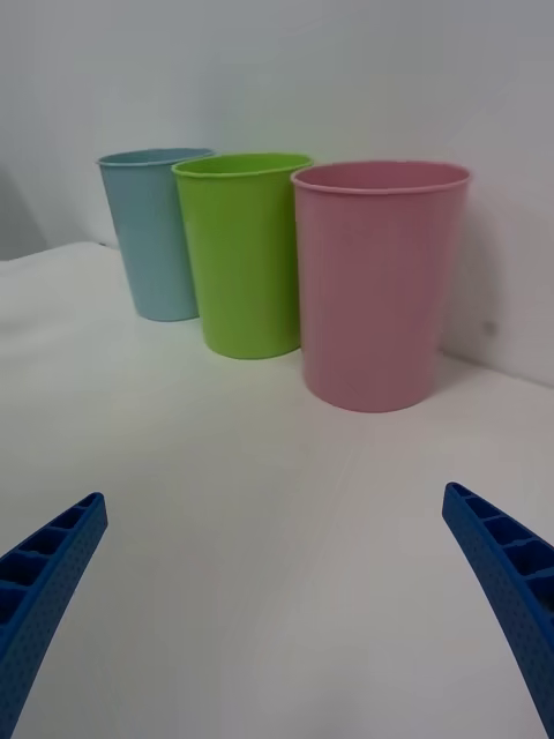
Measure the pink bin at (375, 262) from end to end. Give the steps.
True size ≈ 26.5 cm
Edge pixels: (380, 161), (394, 409)
Apparent size = √((394 − 380)² + (409 − 161)²) = 248 px
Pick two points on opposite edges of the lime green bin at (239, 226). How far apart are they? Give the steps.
True size ≈ 26.7 cm
Edge pixels: (242, 154), (242, 358)
Apparent size = 358 − 154 = 204 px
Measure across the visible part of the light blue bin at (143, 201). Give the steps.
True size ≈ 26.6 cm
Edge pixels: (155, 149), (155, 319)
Apparent size = 319 − 149 = 170 px
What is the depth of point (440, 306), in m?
0.436
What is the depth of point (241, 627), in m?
0.292
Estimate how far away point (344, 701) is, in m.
0.254
